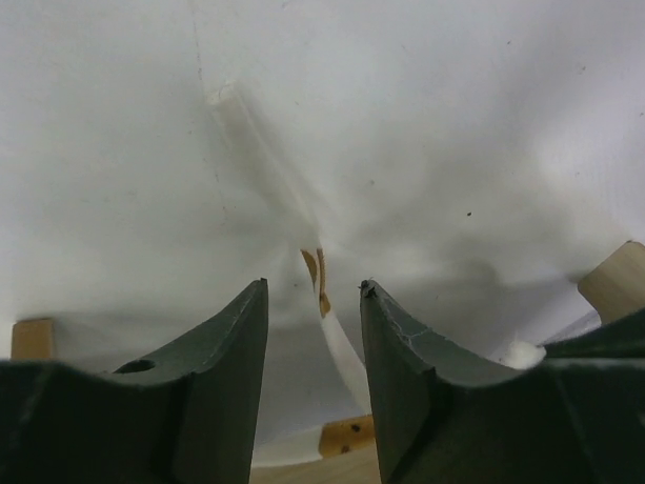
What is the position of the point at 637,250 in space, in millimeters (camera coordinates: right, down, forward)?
(299, 9, 388)

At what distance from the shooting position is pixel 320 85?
133 millimetres

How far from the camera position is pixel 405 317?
10.8 centimetres

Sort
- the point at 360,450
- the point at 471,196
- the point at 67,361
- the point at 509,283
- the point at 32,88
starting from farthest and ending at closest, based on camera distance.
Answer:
the point at 509,283, the point at 471,196, the point at 67,361, the point at 360,450, the point at 32,88

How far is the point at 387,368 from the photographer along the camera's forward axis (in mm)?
90

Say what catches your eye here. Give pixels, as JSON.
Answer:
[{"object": "strap", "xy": [336, 340]}]

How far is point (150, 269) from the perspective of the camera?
165 millimetres

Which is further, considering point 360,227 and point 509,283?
point 509,283

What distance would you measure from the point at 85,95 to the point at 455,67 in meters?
0.121

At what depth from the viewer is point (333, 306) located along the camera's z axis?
25.0 cm

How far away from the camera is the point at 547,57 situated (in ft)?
0.537

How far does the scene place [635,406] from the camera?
32 mm

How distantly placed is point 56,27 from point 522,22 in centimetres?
14.6

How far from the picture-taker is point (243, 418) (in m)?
0.095

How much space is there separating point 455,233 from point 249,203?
13.5 cm

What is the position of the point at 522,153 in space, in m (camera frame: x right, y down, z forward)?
(0.101, -0.045, 0.208)

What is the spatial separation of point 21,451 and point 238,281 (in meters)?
0.165

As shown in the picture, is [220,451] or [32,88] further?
[32,88]
